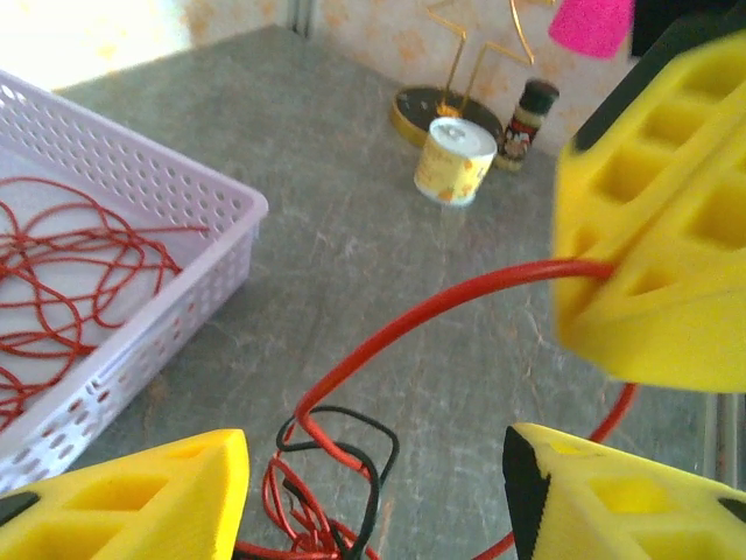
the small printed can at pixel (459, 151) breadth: 69mm
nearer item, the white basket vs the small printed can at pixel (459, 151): The white basket
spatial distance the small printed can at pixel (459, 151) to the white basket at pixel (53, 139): 366mm
